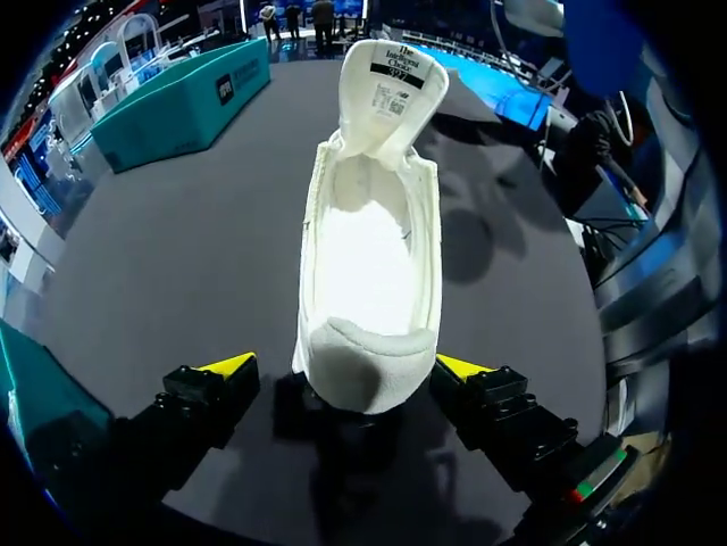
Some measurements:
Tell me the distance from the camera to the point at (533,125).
Approximately 1618mm.
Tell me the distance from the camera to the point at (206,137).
Approximately 290mm.
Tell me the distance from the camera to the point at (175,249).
Approximately 217mm.
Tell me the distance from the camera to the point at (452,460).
Approximately 143mm.
